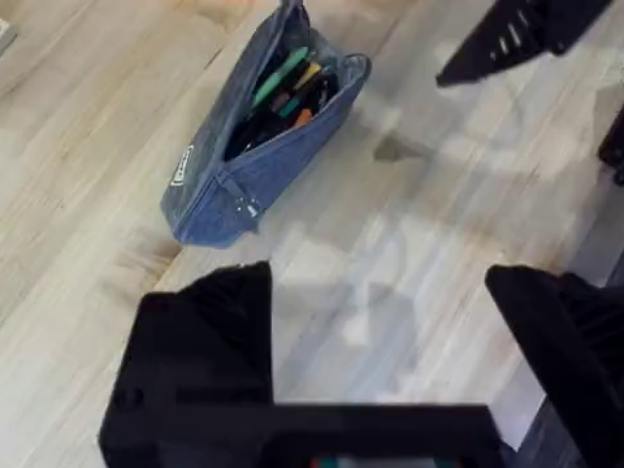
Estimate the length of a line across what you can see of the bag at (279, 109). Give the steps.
Real size: about 23.0 cm
Edge pixels: (199, 244), (323, 37)
Size in pixels = sqrt((323 - 199)^2 + (244 - 37)^2) = 241 px
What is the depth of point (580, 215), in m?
0.474
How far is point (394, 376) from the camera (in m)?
0.437
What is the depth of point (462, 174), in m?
0.475
